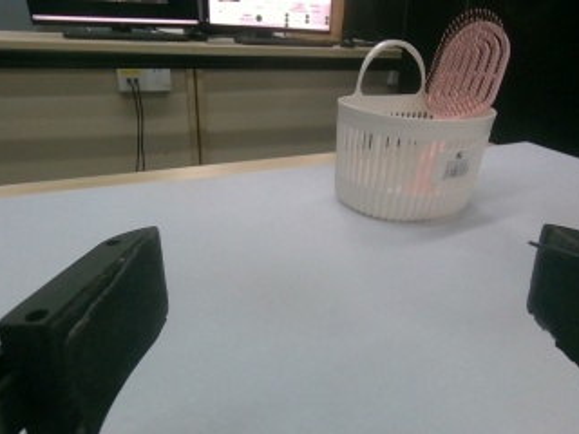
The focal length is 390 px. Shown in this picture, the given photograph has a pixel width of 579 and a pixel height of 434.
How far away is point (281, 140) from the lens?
1666 millimetres

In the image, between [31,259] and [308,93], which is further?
[308,93]

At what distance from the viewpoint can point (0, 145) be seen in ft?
4.158

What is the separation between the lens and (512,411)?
0.190 metres

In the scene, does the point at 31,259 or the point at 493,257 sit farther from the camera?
the point at 493,257

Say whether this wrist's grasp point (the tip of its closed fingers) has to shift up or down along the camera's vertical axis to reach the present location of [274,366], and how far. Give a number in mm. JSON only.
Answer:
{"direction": "down", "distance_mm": 74}

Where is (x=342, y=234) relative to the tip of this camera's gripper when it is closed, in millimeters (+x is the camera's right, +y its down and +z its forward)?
(32, 8, 233)

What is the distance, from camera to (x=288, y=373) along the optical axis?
210 mm

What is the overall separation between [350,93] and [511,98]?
0.692m

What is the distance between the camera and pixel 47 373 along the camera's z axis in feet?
0.191

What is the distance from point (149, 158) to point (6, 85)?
45.6cm

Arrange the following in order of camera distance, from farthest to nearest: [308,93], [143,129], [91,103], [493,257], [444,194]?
1. [308,93]
2. [143,129]
3. [91,103]
4. [444,194]
5. [493,257]

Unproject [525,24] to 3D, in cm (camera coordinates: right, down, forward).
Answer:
(68.0, -55.5, 109.0)

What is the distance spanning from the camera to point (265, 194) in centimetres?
41.4

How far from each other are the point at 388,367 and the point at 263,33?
1.799 m

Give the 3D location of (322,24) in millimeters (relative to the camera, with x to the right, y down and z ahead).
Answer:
(159, -910, 1842)

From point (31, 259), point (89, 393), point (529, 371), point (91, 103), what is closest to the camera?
point (89, 393)

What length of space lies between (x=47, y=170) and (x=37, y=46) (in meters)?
0.395

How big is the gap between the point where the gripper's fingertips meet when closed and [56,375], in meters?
0.075

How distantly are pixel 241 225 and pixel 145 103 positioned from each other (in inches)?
46.99

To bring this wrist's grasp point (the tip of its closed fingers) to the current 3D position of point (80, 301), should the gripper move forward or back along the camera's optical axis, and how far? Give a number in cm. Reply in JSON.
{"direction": "back", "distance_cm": 4.9}

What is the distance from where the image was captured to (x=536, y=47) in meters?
1.055

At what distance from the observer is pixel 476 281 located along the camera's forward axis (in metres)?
0.290

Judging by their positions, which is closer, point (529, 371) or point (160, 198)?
point (529, 371)

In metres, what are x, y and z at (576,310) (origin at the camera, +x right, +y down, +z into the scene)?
(0.059, 0.019, 0.077)

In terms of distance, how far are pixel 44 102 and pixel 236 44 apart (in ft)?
2.232

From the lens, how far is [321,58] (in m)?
1.550
